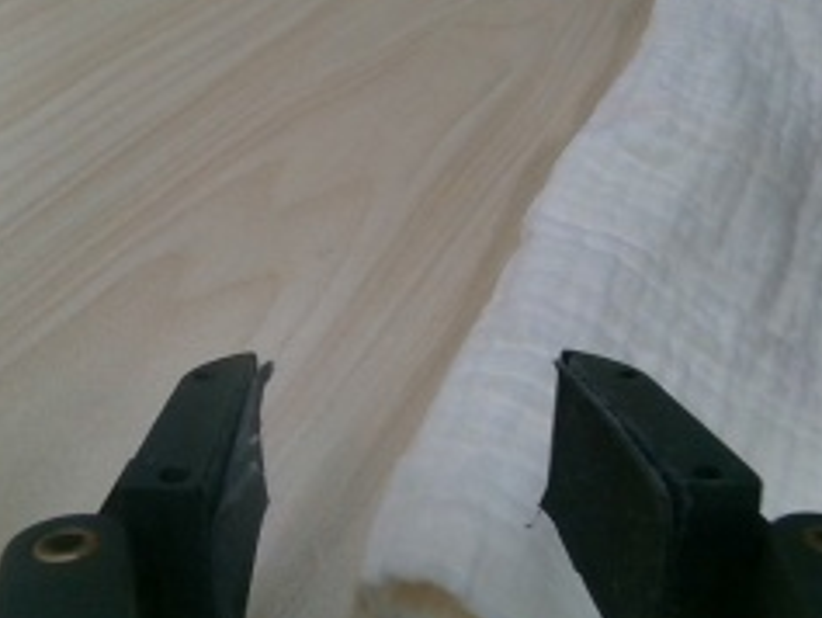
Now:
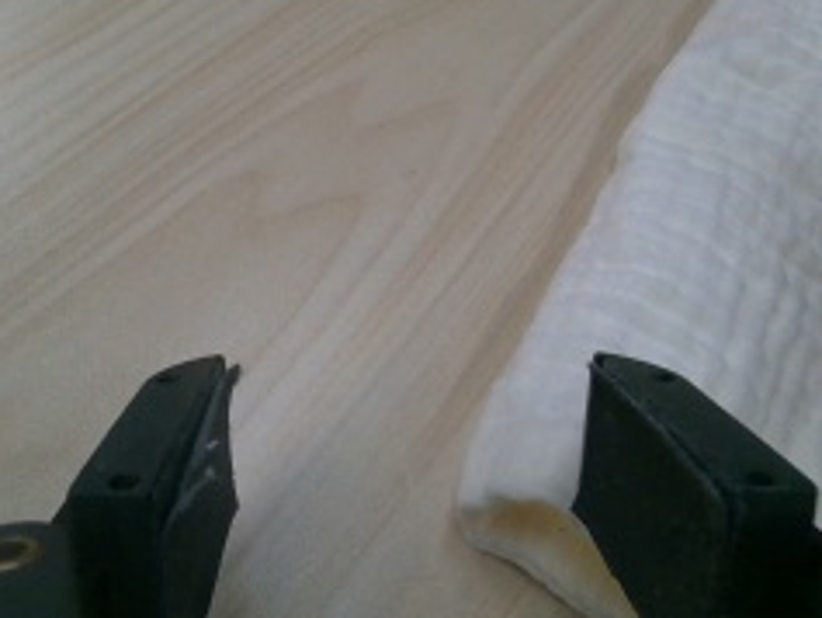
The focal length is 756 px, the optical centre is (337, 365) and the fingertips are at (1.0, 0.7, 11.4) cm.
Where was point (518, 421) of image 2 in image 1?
[415, 500]
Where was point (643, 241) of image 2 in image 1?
[536, 321]
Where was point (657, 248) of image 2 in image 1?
[549, 328]
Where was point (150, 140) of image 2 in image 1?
[77, 224]
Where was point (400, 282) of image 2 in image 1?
[314, 360]
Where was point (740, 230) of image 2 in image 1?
[628, 307]
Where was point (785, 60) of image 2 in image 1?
[673, 142]
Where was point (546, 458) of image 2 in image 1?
[435, 540]
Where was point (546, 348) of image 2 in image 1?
[444, 428]
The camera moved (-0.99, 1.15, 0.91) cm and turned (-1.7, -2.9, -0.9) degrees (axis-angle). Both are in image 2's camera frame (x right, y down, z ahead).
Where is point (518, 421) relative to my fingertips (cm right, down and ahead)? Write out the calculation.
Match in image 1: (415, 500)
Lens distortion: small
Without the rotation = (415, 500) rotated by (1.7, 2.9, 0.9) degrees = (451, 479)
Disparity in x = 451 - 518 = -67 px
Pixels from centre = 451 - 337 = 114 px
Depth = (focal length * move right - pixels from centre * move ahead) / disparity = (756 * (-0.99) - 114 * 0.91) / (-67) = (-748.44 - 103.74) / (-67) = -852.18 / (-67) = 12.7 cm
Right of the camera = (x - centre x) * depth / focal length = (518 - 337) * 12.7 / 756 = 3.0 cm
Down from the camera = (y - centre y) * depth / focal length = (421 - 365) * 12.7 / 756 = 0.9 cm
From the fingertips = (right, down, depth) - fingertips = (3.0, 0.9, 12.7) - (1.0, 0.7, 11.4) = (2.0, 0.2, 1.3) cm
Would closing now pinch that exact spot? maybe
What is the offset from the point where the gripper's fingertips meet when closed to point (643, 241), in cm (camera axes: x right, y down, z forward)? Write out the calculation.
Match in image 1: (536, 321)
Lens distortion: small
Without the rotation = (536, 321) rotated by (1.7, 2.9, 0.9) degrees = (579, 301)
Disparity in x = 579 - 643 = -64 px
Pixels from centre = 579 - 337 = 242 px
Depth = (focal length * move right - pixels from centre * move ahead) / disparity = (756 * (-0.99) - 242 * 0.91) / (-64) = (-748.44 - 220.22) / (-64) = -968.66 / (-64) = 15.1 cm
Right of the camera = (x - centre x) * depth / focal length = (643 - 337) * 15.1 / 756 = 6.1 cm
Down from the camera = (y - centre y) * depth / focal length = (241 - 365) * 15.1 / 756 = -2.5 cm
From the fingertips = (right, down, depth) - fingertips = (6.1, -2.5, 15.1) - (1.0, 0.7, 11.4) = (5.1, -3.2, 3.7) cm
Would closing now pinch that exact spot? no
